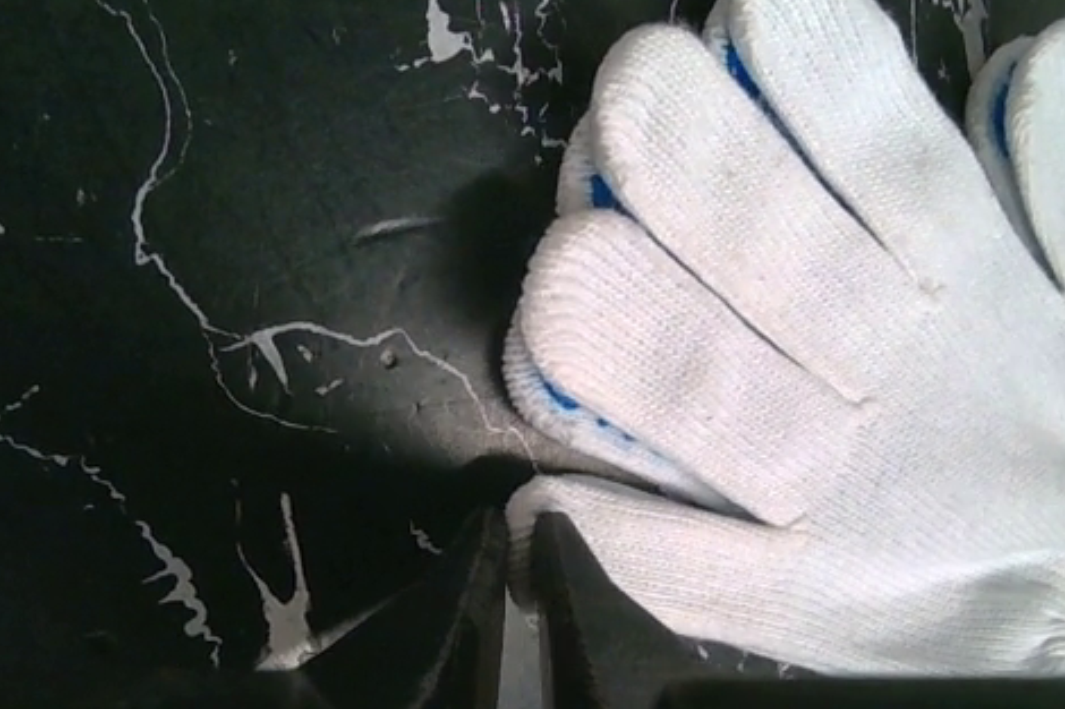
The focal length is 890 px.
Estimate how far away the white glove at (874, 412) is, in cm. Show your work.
Actual size ≈ 12.8 cm
Endpoints: (794, 662), (988, 63)
Size in pixels = sqrt((988 - 794)^2 + (662 - 63)^2) = 630 px
Distance = focal length * actual size / size in pixels = 890 * 12.8 / 630 = 18.1 cm
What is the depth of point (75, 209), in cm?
11.2
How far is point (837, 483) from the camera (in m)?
0.17
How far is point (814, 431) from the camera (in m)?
0.17
